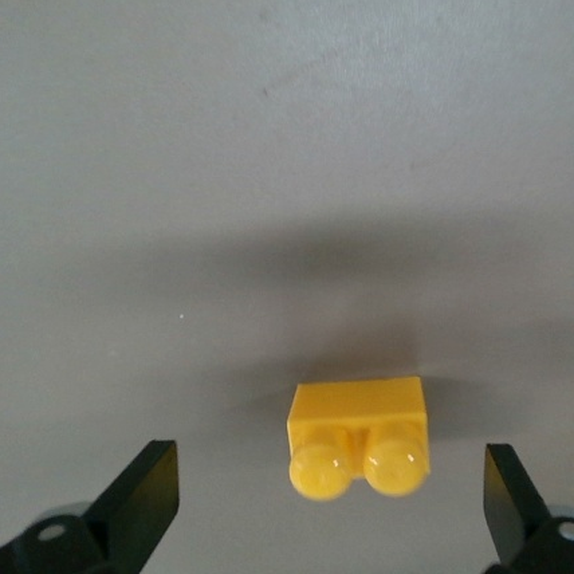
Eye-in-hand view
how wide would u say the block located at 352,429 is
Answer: 6.1 centimetres.
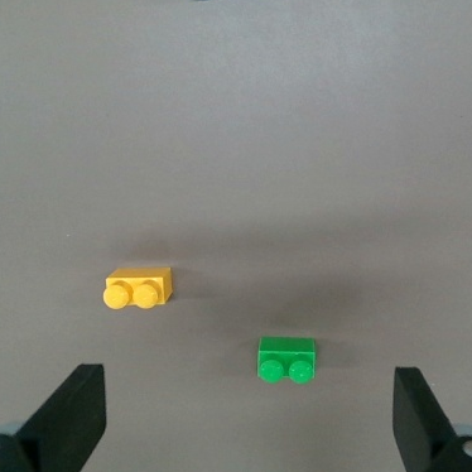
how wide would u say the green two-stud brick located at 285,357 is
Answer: 6.2 centimetres.
